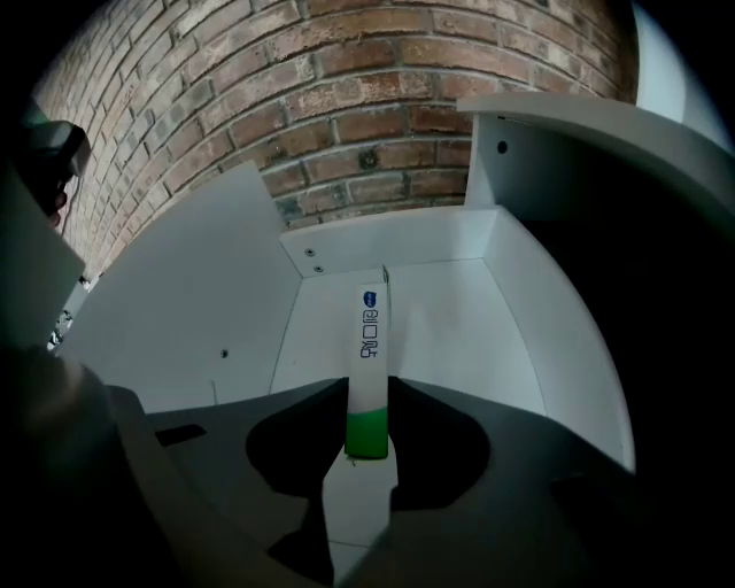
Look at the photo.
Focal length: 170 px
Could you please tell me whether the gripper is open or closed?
The gripper is closed around an item.

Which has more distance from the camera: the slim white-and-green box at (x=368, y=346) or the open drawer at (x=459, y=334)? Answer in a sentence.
Between the open drawer at (x=459, y=334) and the slim white-and-green box at (x=368, y=346), the one lying at greater depth is the open drawer.

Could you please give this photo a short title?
Slim box above a white drawer

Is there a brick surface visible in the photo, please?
Yes, there is a brick surface at the top of the photo.

